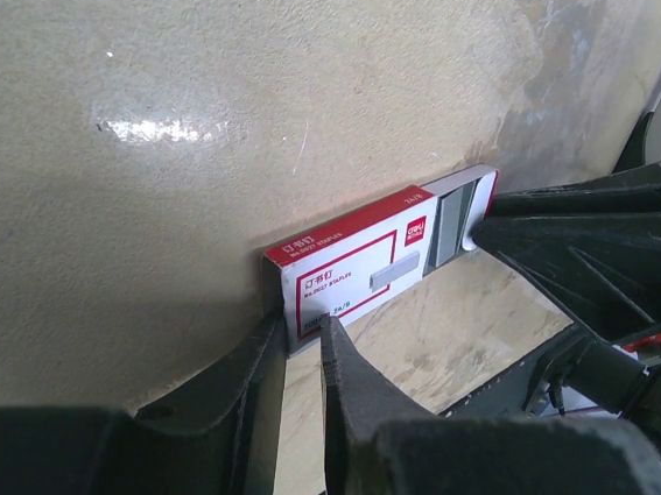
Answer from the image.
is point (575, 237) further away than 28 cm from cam No.
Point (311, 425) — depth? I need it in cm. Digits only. 20.3
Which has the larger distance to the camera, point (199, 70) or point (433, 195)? point (433, 195)
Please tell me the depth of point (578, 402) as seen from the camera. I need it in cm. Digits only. 50.7
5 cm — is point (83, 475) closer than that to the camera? Yes.
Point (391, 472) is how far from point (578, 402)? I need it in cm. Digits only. 57.3
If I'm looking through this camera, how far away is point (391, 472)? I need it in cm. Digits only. 3.1
